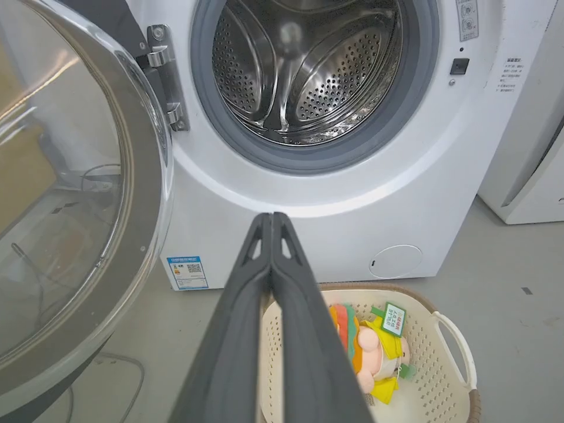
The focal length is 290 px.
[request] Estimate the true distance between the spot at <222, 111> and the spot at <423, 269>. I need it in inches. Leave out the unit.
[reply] 21.3
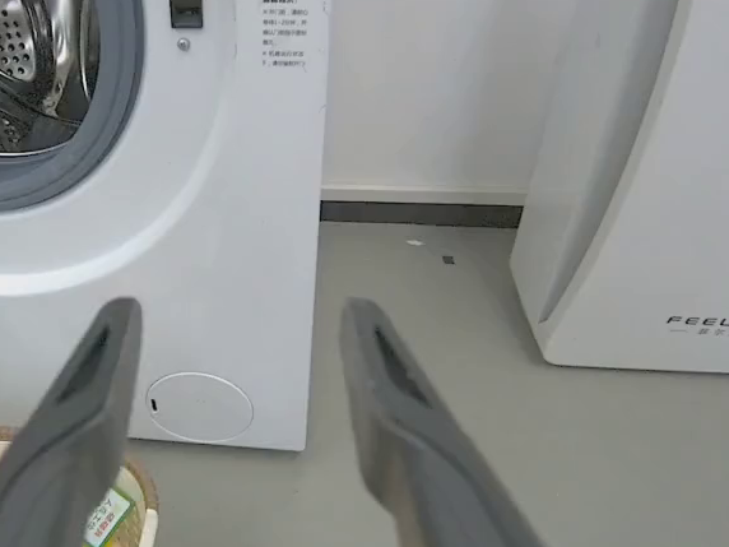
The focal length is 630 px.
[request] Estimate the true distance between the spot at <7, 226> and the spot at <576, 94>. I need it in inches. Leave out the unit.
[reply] 24.5
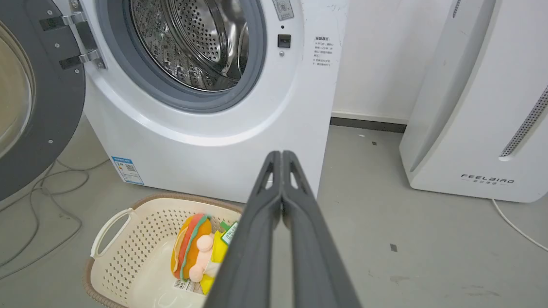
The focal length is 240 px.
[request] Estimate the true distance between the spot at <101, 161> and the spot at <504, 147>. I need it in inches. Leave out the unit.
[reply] 50.5
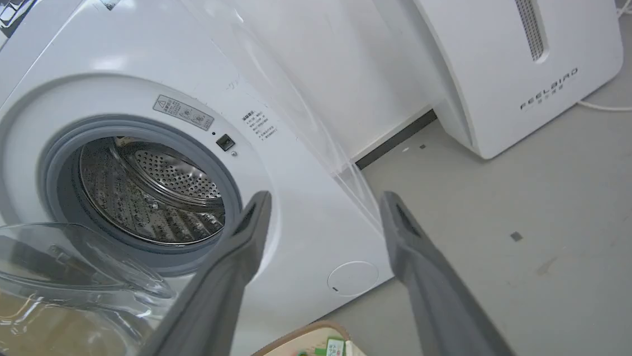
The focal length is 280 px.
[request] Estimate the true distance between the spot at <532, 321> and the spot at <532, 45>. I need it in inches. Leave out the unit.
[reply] 20.7
